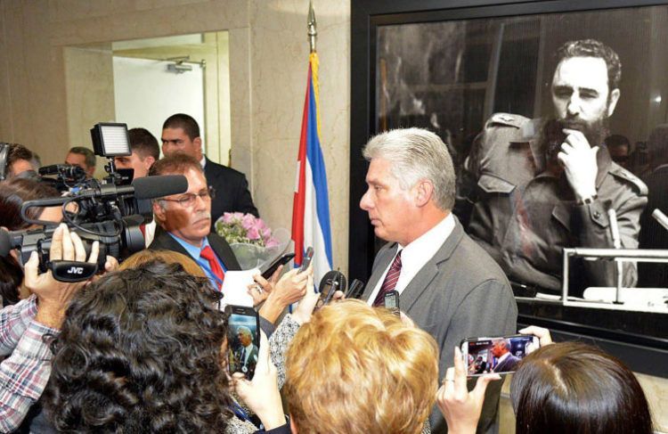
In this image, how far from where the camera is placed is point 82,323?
3.37 feet

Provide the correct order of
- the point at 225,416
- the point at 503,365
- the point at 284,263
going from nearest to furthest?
the point at 225,416 < the point at 503,365 < the point at 284,263

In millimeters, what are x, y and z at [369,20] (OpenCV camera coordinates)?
(188, -1053, 3156)

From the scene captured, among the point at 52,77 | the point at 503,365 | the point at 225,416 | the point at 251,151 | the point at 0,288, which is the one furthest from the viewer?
the point at 52,77

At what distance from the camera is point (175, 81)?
7.22m

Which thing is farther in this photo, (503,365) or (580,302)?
(580,302)

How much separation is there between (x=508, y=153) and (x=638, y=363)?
109cm

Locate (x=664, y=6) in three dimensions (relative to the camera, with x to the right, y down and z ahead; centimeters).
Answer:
(134, -85, 238)

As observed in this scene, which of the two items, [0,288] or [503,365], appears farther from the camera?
[0,288]

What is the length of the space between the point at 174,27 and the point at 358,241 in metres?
2.08

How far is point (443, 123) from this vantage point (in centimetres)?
300

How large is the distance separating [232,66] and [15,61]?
2713 mm

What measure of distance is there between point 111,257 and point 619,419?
118 cm

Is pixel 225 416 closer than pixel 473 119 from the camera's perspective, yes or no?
Yes

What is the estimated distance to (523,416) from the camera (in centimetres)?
114

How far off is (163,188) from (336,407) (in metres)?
0.87

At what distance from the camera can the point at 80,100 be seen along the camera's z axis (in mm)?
5070

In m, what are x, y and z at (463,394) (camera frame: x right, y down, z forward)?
(0.28, 0.38, 1.26)

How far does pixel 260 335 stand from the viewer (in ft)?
3.91

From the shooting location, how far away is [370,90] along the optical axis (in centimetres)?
321

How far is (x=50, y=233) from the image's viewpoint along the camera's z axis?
1399mm

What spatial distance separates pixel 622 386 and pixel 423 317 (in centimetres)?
68

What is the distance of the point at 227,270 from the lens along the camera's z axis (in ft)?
8.58
